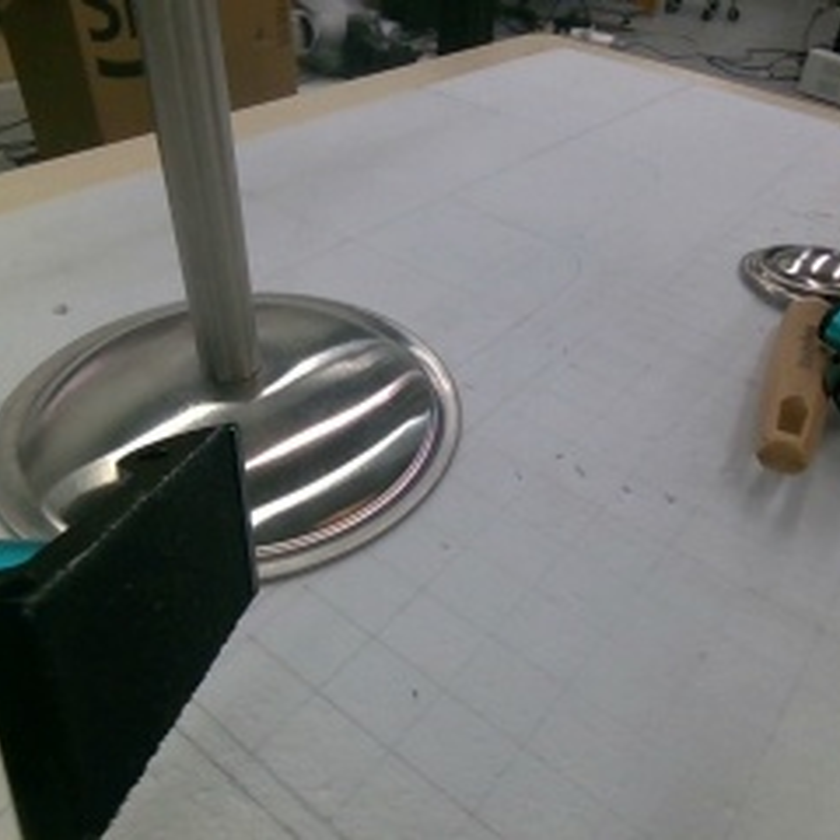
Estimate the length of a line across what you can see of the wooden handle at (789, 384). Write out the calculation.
Real size: about 1.9 cm
Opposite edges: (766, 382), (822, 387)
Size in pixels = sqrt((822 - 766)^2 + (387 - 382)^2) = 56 px
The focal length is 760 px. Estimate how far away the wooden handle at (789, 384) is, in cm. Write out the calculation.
Distance = focal length * real size / size in pixels = 760 * 1.9 / 56 = 25.8 cm
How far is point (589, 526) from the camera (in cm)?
23.8
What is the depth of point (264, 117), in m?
0.492
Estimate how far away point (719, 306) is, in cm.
34.8
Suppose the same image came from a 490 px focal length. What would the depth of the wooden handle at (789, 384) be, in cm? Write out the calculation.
Distance = focal length * real size / size in pixels = 490 * 1.9 / 56 = 16.6 cm
